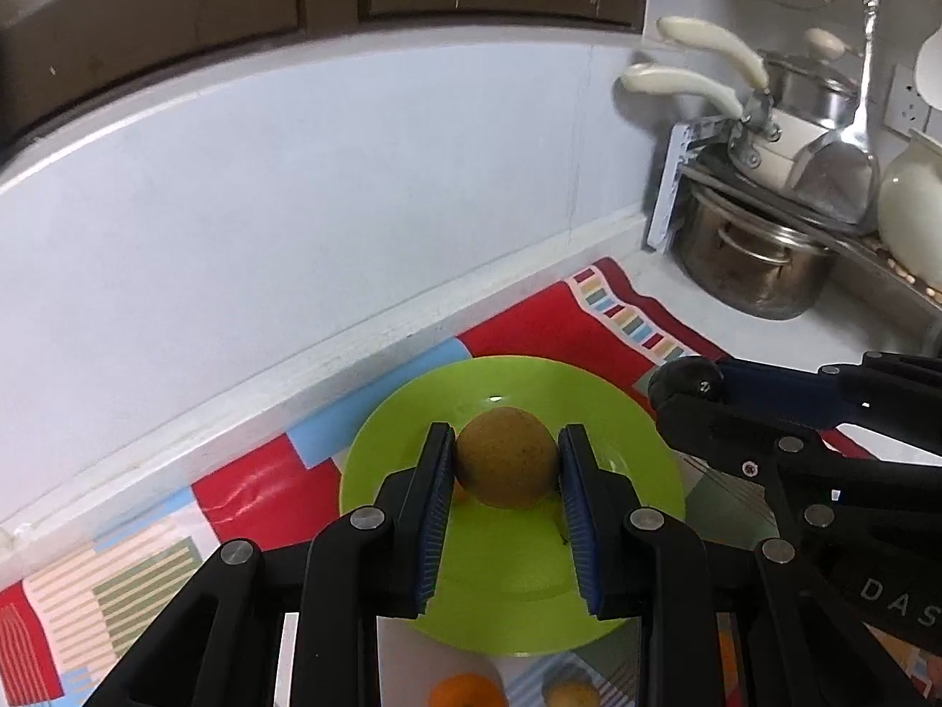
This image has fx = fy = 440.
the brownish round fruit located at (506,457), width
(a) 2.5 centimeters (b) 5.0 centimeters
a
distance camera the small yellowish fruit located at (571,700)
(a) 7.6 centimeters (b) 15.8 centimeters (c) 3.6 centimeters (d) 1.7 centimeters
b
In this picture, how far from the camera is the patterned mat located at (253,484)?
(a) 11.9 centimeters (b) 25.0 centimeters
b
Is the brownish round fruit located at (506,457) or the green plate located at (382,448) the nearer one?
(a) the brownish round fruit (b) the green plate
a
